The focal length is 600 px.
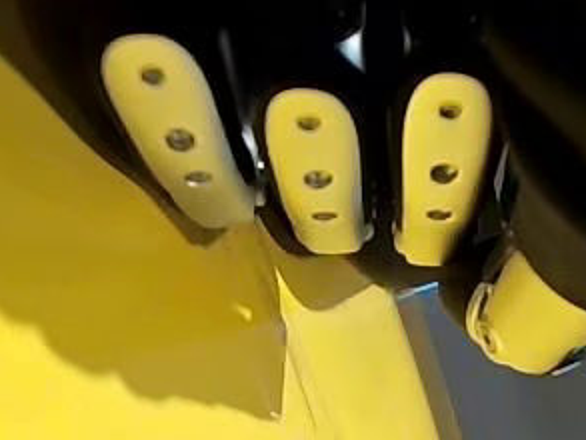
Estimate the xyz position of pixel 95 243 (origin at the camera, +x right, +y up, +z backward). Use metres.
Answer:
(-0.028, -0.004, -0.096)

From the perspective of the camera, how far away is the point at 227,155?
3.96 inches

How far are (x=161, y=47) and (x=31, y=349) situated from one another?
4.2cm

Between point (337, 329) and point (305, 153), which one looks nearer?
point (305, 153)

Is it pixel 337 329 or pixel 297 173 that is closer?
pixel 297 173

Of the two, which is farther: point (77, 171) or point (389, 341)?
point (389, 341)

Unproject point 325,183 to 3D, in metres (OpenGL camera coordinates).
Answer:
(0.005, 0.006, -0.100)

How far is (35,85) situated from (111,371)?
0.04 m

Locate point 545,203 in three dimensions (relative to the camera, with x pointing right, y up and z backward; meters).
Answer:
(0.030, 0.002, -0.069)

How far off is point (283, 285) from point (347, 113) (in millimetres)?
75

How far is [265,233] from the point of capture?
6.13 inches

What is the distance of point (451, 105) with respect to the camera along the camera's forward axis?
0.274 ft

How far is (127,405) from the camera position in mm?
88

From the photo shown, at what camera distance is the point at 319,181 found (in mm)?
100

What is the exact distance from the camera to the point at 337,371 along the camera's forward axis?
17.2 cm

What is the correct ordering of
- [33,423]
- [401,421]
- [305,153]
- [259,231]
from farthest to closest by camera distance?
[401,421] → [259,231] → [305,153] → [33,423]

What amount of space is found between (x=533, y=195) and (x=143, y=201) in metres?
0.07

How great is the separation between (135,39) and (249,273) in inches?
2.44

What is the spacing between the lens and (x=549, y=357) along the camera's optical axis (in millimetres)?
91

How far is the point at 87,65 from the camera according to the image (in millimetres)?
106

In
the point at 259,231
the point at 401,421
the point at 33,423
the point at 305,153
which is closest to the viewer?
the point at 33,423

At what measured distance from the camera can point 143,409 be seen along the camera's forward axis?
9.0 cm

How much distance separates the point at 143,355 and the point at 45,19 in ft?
0.17
